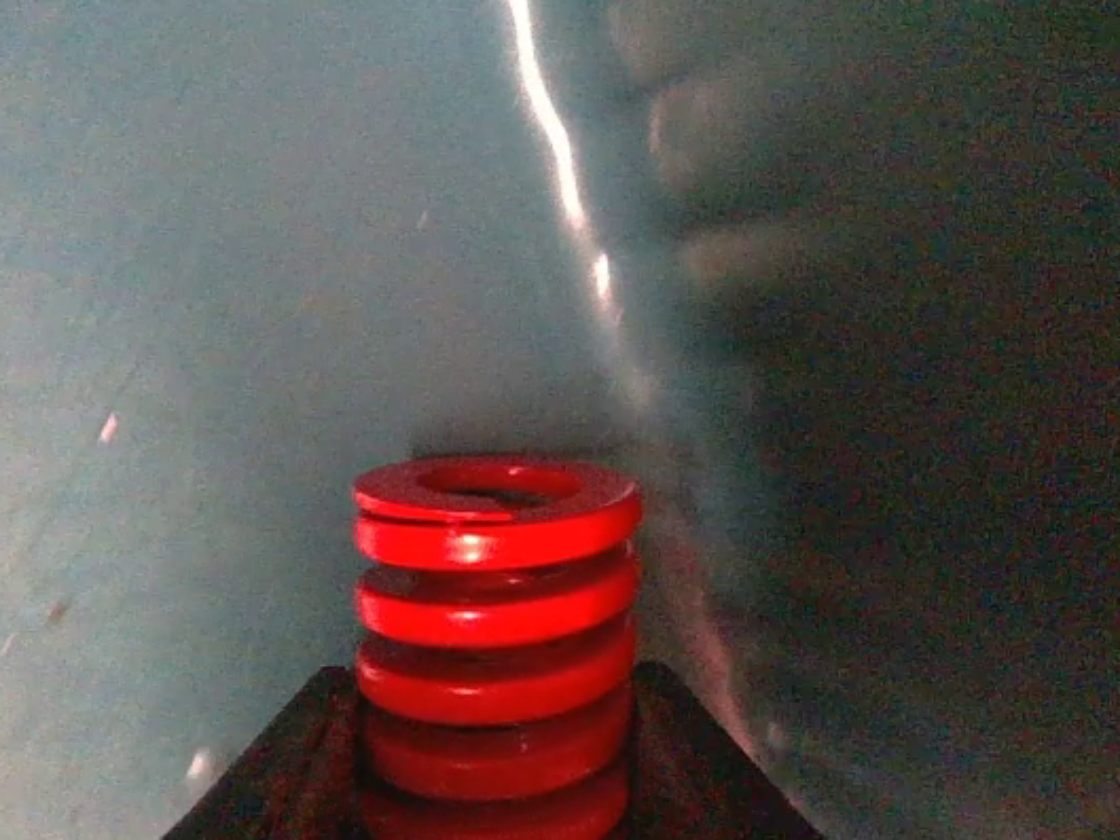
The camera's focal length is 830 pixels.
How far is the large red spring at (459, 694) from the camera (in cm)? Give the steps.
True size ≈ 2.6 cm
Edges: (365, 694), (629, 694)
Size in pixels = 629 - 365 = 264 px
Depth = focal length * true size / size in pixels = 830 * 2.6 / 264 = 8.2 cm
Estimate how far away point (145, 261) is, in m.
0.09
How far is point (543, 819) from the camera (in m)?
0.07
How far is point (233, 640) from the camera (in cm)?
9.3
